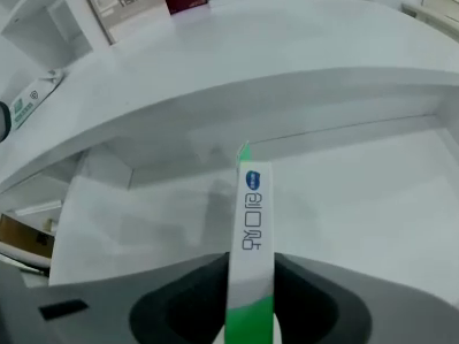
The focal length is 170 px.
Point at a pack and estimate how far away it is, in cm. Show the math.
Position in the image: (252, 229)
Opposite edges: (230, 254), (273, 255)
Size in the image = sqrt((273 - 230)^2 + (255 - 254)^2) = 43 px
Actual size: about 2.4 cm
Distance = focal length * actual size / size in the image = 170 * 2.4 / 43 = 9.5 cm
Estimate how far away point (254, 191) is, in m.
0.108
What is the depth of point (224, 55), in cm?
12.0
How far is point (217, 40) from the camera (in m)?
0.148
